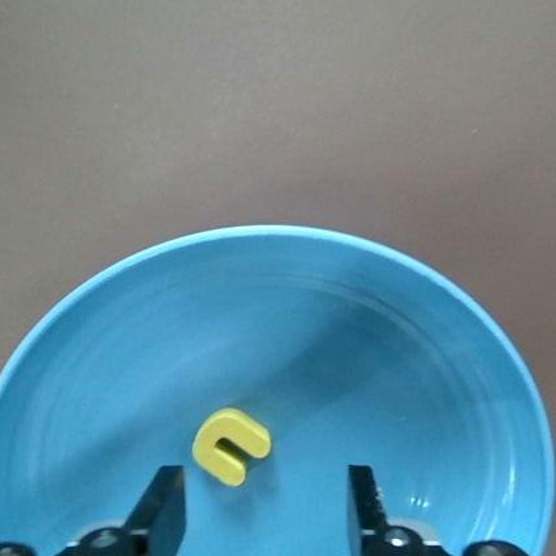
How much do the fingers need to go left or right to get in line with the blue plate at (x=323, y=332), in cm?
2.0 cm right
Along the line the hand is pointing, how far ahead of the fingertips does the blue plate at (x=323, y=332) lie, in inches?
0.8 in
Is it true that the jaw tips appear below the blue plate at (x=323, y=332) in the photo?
yes
